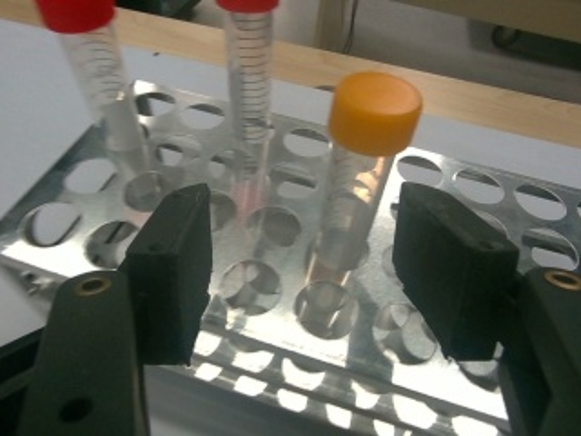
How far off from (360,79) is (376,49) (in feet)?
6.143

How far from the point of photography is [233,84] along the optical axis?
0.479 ft

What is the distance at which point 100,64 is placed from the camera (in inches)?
4.80

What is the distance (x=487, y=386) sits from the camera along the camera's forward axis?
0.101m

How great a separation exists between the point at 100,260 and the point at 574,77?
224.0cm

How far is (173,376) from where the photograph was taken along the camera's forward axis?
0.170m

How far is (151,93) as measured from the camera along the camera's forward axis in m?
0.177

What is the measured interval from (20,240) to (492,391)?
0.470 feet

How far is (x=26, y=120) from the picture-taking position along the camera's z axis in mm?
265

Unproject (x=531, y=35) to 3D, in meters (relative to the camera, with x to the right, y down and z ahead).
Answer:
(1.201, -0.912, 2.004)

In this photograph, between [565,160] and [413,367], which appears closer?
[413,367]

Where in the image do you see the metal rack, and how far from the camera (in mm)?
[285, 289], 121 mm

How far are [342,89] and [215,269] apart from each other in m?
0.061

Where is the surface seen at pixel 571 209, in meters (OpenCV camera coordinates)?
(0.106, -0.003, 0.153)

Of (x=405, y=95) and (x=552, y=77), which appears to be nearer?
(x=405, y=95)

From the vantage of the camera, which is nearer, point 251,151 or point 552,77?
point 251,151

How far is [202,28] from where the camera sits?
408mm

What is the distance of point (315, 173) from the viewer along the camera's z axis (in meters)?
0.151
